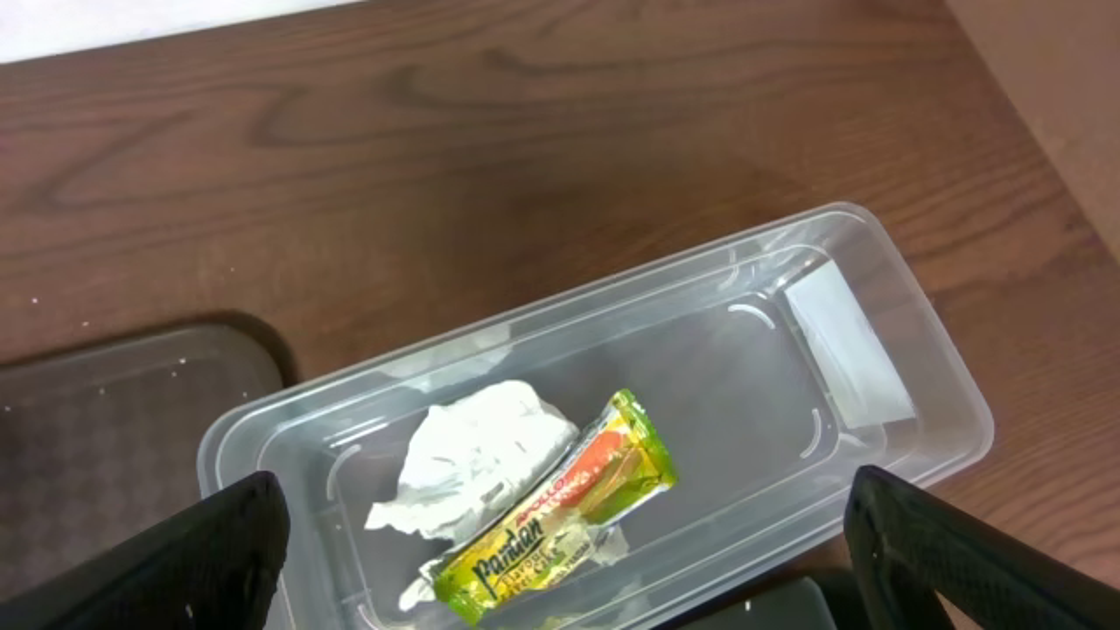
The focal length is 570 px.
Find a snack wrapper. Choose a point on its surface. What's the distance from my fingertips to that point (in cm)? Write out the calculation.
Where the fingertips would meet: pixel (553, 521), depth ≈ 9.5 cm
Snack wrapper: pixel (616, 471), depth ≈ 28.1 cm
Forward = object depth − fingertip depth = 28.1 − 9.5 = 18.6 cm
Right of the fingertips ≈ 3.1 cm
Down from the fingertips ≈ 4.4 cm
Straight-line distance = √(forward² + right² + down²) = √(18.6² + 3.1² + 4.4²) = 19.4 cm
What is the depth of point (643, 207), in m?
0.377
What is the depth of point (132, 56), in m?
0.374
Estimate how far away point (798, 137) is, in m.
0.406
